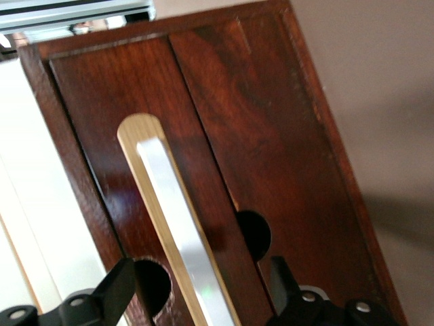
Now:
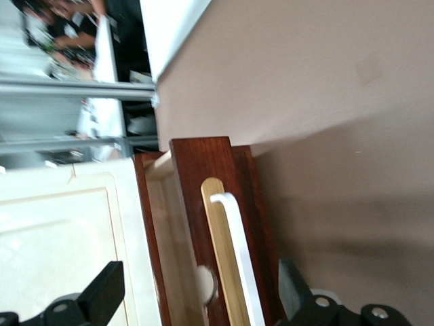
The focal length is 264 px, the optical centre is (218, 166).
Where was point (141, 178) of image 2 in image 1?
[51, 99]
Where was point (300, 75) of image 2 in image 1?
out of view
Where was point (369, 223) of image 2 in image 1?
out of view
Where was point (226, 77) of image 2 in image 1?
out of view
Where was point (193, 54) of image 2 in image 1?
out of view
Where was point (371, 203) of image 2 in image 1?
out of view
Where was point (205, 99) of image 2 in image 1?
out of view
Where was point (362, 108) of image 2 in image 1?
out of view
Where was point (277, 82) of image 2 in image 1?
out of view
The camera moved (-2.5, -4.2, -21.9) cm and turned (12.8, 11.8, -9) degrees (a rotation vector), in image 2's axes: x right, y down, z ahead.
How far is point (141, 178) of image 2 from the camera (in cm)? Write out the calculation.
Match in image 1: (51, 99)
Lens distortion: small
Without the rotation = (51, 99) rotated by (-12.8, -11.8, 9) degrees = (-17, 121)
Shift in x = -17 - 141 = -158 px
Pixels from centre = -17 - 218 = -235 px
Depth = (focal length × move right - pixels from centre × move ahead) / shift = (264 × (-2.5) - (-235) × (-21.9)) / (-158) = (-660 - 5146.5) / (-158) = -5806.5 / (-158) = 36.8 cm
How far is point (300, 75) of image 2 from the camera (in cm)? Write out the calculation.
Match in image 1: out of view, so can't triangulate
Depth by eye ≈ 35.7 cm
